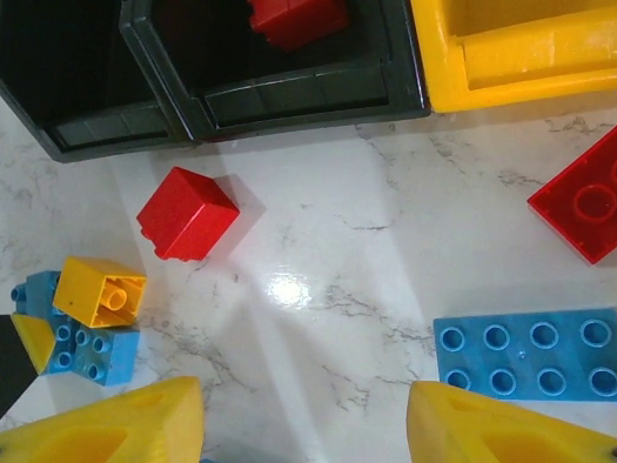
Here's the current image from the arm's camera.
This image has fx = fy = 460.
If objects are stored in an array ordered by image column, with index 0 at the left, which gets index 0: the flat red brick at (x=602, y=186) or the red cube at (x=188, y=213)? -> the red cube
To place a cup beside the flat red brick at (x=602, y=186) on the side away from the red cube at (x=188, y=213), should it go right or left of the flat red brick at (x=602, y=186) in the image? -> right
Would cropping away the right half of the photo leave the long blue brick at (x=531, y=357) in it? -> no
